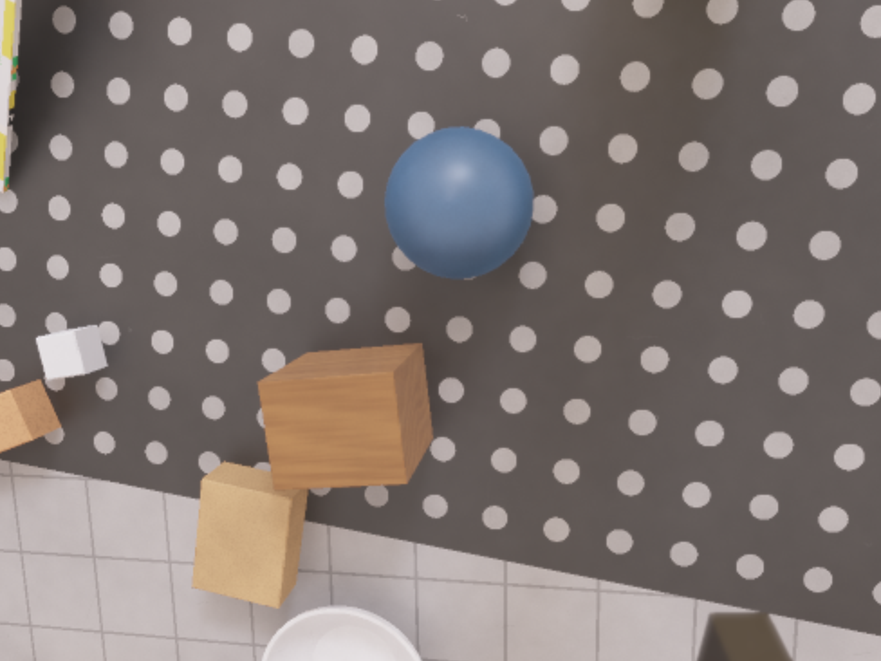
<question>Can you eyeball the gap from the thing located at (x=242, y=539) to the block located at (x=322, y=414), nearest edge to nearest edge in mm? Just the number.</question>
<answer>21</answer>
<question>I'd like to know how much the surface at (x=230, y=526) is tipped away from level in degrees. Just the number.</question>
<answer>0</answer>
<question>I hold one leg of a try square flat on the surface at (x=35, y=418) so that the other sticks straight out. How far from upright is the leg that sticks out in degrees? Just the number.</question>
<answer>90</answer>
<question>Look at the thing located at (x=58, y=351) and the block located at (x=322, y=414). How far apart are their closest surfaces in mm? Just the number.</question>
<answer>116</answer>
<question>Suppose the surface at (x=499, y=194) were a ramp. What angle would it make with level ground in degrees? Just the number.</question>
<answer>40</answer>
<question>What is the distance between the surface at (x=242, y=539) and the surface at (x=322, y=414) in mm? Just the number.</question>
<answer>108</answer>
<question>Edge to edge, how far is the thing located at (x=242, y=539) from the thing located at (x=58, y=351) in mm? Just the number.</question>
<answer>84</answer>
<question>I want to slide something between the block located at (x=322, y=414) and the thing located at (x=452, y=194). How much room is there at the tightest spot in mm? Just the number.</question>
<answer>40</answer>
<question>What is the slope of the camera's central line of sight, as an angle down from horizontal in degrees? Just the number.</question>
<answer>77</answer>
